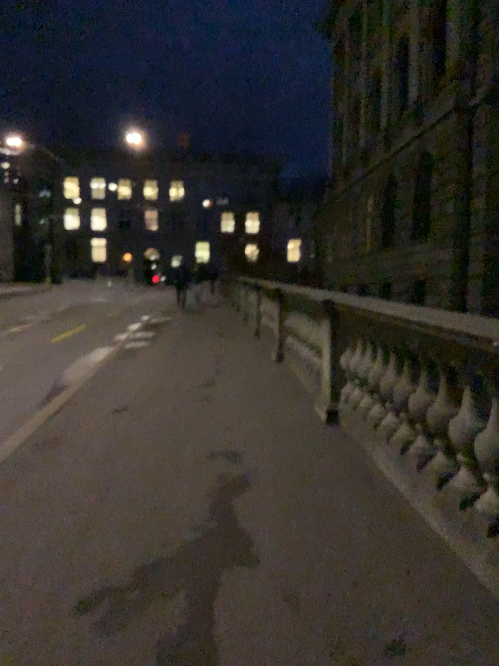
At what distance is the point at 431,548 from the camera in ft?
8.37

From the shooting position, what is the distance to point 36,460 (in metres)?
3.94

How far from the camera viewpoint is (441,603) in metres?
2.14

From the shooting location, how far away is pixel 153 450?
4078 mm

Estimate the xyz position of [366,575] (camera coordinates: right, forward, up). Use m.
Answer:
(0.50, 2.37, -1.05)

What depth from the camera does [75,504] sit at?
10.4 ft

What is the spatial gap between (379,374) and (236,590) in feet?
6.63

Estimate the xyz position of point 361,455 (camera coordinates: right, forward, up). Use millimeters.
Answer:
(773, 3850, -887)

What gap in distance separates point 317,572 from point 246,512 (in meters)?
0.68

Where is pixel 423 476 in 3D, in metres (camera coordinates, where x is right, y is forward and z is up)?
(0.95, 3.05, -0.82)

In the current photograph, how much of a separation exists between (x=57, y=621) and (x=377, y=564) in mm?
1324

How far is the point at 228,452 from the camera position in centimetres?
397

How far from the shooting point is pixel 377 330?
392 centimetres

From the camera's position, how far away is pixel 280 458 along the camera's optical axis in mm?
3840

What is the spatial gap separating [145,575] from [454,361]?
5.78 ft

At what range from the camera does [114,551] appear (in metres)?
2.63

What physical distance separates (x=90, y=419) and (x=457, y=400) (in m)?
3.28
